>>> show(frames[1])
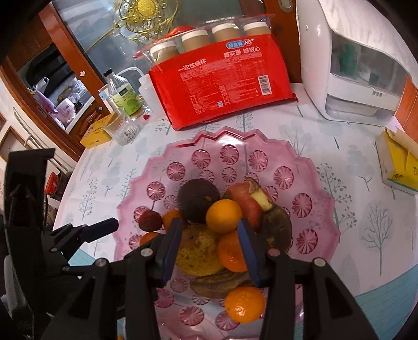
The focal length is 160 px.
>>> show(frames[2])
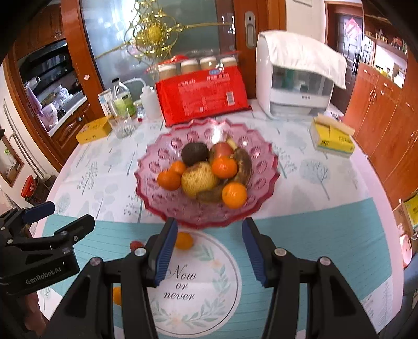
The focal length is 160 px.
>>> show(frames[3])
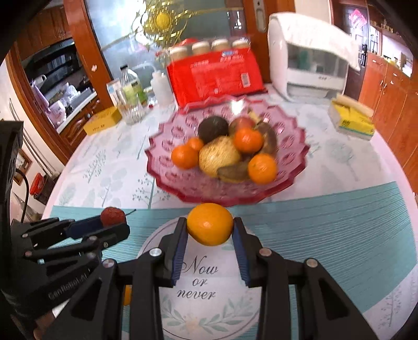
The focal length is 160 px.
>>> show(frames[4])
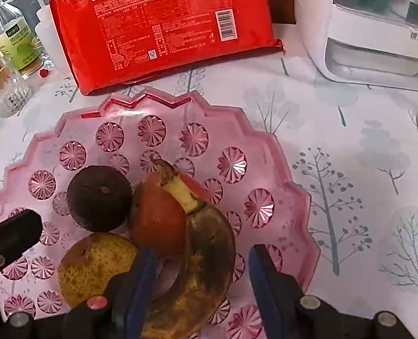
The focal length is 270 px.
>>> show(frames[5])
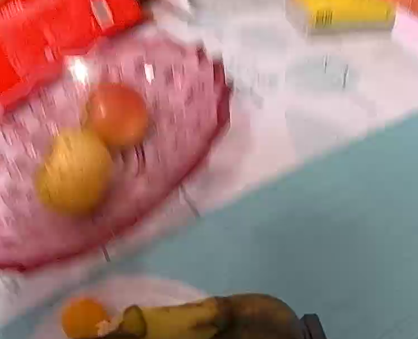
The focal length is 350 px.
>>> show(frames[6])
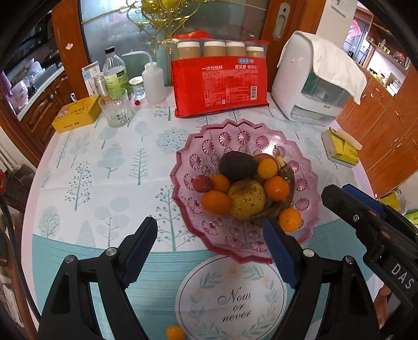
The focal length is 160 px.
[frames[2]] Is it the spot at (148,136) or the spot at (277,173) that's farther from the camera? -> The spot at (148,136), it's more distant.
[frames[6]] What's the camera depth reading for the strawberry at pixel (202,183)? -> It's 25.4 cm away.
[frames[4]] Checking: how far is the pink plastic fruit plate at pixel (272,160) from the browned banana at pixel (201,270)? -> Somewhere around 9.1 cm.
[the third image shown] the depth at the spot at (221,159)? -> Maybe 23.9 cm.
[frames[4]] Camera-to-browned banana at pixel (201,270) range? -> Its depth is about 15.9 cm.
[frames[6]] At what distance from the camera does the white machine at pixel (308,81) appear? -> I'd estimate 30.9 cm.
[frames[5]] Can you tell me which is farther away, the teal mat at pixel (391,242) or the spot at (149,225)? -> The spot at (149,225) is deeper.
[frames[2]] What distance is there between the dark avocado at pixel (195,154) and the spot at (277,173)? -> About 15.9 cm, straight-line.
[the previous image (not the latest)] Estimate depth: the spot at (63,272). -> About 25.8 cm.
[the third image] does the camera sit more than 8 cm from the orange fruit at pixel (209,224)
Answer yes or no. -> Yes
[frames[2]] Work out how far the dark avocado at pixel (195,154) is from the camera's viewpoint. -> The dark avocado at pixel (195,154) sits about 30.9 cm away.
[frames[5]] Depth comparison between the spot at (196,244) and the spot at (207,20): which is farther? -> The spot at (207,20).
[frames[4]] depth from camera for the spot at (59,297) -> About 18.9 cm from the camera.
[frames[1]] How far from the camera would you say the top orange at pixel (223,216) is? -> Somewhere near 14.2 cm.
